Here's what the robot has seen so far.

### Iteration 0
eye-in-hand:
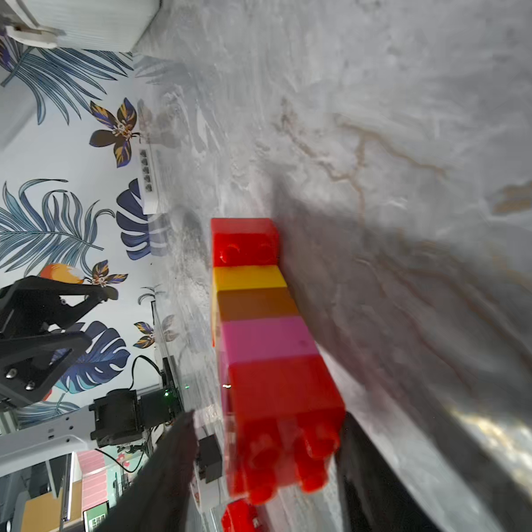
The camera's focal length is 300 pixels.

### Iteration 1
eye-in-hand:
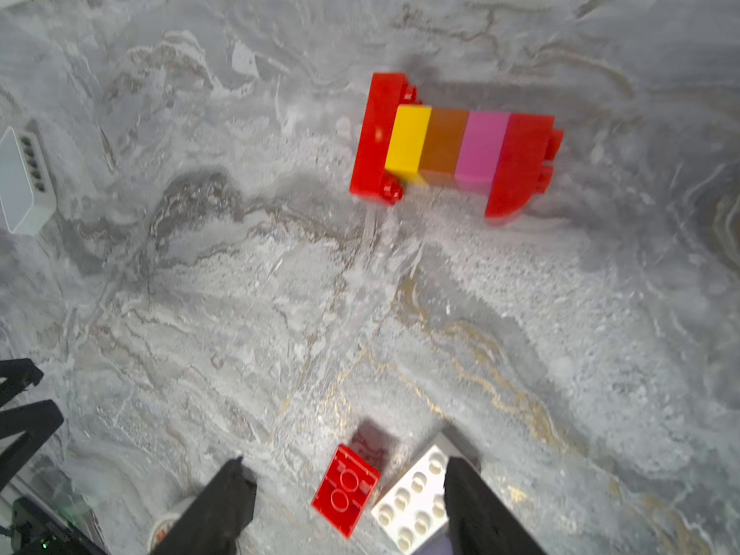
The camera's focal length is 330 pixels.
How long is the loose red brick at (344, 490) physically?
The maximum extent of the loose red brick at (344, 490) is roughly 0.051 m.
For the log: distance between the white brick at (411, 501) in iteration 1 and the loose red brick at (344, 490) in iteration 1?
The 3D distance between the white brick at (411, 501) in iteration 1 and the loose red brick at (344, 490) in iteration 1 comes to 0.044 m.
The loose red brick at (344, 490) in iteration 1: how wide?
To fit around the loose red brick at (344, 490) in iteration 1, the fingers should spread 0.032 m.
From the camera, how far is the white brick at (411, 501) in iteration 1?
From where the picture was taken, the white brick at (411, 501) in iteration 1 is about 0.201 m away.
